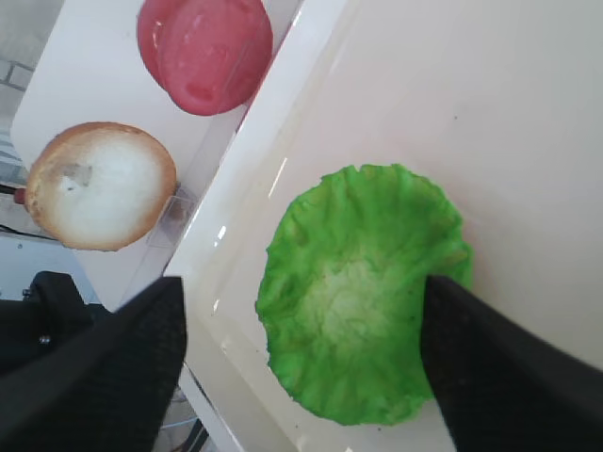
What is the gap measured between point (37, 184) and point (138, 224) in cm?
7.5

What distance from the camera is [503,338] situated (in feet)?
0.283

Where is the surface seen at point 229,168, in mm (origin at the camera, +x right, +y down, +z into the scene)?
(-49, -28, 299)

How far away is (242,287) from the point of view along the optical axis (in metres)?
0.296

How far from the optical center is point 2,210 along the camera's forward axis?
38.72 inches

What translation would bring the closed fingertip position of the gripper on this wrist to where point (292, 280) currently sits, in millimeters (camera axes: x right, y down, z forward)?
(-5, 6, 84)

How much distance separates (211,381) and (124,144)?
163 mm

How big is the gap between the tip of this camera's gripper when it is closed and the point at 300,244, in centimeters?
8.6

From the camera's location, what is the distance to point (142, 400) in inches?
3.72

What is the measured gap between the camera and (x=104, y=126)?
0.987ft

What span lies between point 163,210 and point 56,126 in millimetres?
280

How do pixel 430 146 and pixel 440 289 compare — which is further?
pixel 430 146

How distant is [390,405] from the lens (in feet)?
0.586

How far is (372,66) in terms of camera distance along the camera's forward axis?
0.856ft

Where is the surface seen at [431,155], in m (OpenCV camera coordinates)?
(0.063, -0.028, 0.228)

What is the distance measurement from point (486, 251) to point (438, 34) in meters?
0.115

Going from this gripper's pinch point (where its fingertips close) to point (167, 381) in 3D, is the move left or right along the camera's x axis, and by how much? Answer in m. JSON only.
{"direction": "left", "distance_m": 0.032}

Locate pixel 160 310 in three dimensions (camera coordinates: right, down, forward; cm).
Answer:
(-3.2, 2.2, 10.2)

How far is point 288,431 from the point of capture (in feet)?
0.823

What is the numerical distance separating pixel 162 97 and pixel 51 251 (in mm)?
640

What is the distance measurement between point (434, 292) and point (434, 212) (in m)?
0.085

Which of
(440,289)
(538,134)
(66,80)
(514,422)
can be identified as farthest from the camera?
(66,80)

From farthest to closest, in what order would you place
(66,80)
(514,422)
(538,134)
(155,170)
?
(66,80) > (155,170) > (538,134) > (514,422)

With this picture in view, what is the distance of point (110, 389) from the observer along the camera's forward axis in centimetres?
7.9

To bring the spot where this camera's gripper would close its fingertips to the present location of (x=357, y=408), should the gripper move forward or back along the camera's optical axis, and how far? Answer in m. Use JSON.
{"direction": "forward", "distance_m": 0.061}

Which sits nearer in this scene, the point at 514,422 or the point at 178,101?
the point at 514,422

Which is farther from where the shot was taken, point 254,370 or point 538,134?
point 254,370
